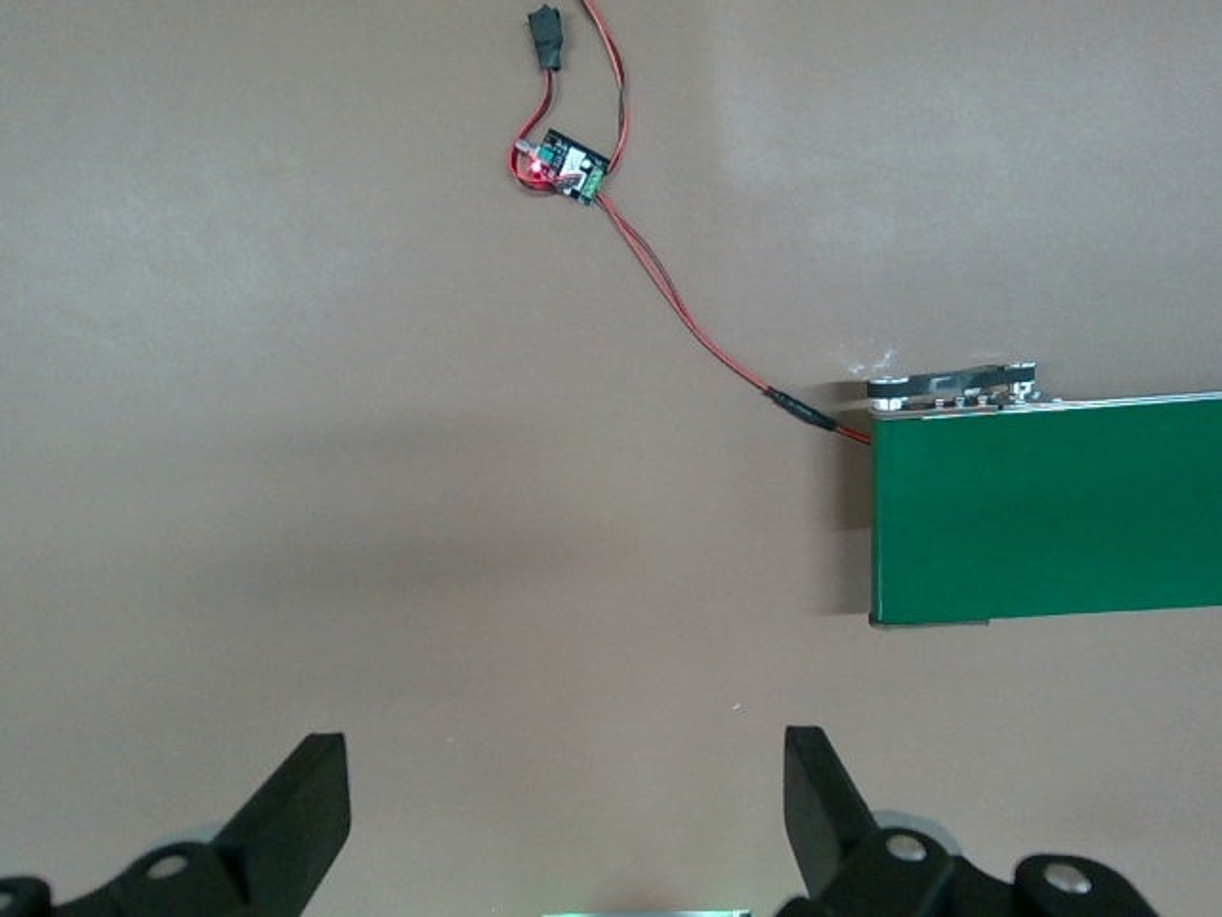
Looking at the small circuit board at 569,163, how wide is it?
I'd say 3.4 centimetres.

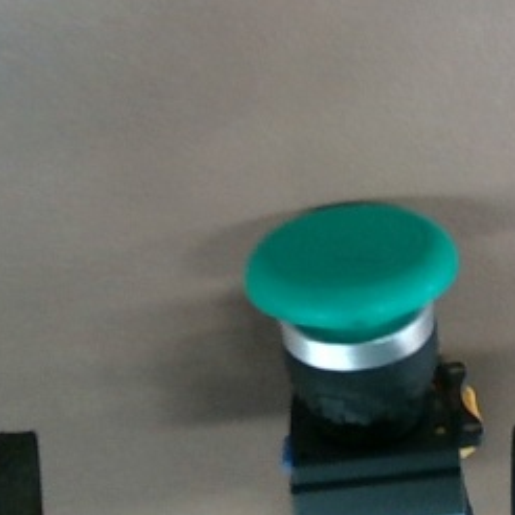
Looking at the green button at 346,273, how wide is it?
I'd say 3.8 centimetres.

